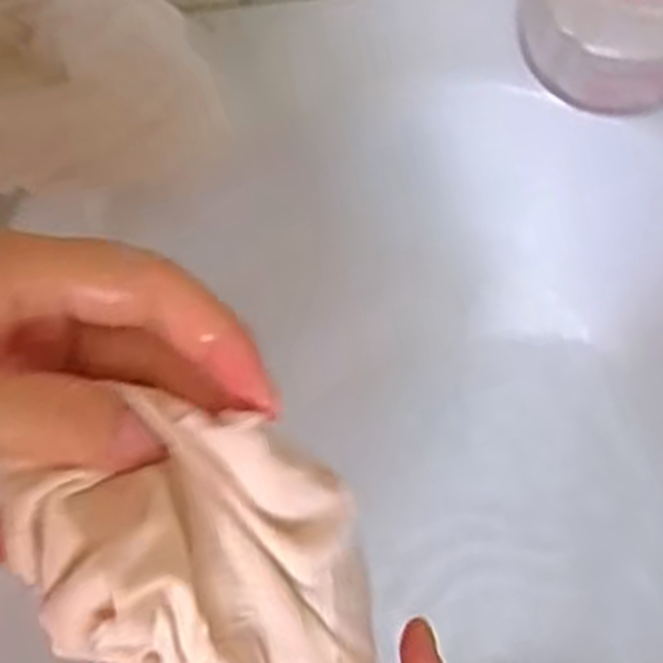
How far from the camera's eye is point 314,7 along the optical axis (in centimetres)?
43.6

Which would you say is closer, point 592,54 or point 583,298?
point 592,54

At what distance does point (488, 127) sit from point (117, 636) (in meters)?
0.295

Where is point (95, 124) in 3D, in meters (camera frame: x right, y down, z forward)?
(-0.083, -0.073, 0.365)

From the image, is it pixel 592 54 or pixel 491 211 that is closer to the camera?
pixel 592 54

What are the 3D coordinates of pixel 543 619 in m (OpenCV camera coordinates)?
(0.102, 0.138, 0.496)

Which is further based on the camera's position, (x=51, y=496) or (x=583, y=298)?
(x=583, y=298)

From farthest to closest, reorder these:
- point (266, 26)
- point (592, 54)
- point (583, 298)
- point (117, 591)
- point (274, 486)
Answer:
point (583, 298) > point (266, 26) > point (592, 54) > point (274, 486) > point (117, 591)

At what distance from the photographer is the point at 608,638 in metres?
0.486

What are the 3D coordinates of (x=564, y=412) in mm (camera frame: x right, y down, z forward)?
(114, 40, 502)

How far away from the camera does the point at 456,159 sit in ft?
1.520

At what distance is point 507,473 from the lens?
0.508 meters

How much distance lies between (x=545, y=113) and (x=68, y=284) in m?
0.259

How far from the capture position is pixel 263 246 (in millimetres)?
485

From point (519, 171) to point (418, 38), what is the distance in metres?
0.076

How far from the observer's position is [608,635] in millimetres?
487

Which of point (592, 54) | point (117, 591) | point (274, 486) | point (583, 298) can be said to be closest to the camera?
point (117, 591)

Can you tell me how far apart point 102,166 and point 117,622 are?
198 mm

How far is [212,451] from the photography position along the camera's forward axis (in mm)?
254

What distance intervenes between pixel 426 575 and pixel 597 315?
151 millimetres

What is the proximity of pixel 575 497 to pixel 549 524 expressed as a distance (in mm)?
18

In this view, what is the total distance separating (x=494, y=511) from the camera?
19.99 inches

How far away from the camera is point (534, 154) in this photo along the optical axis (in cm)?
45.6
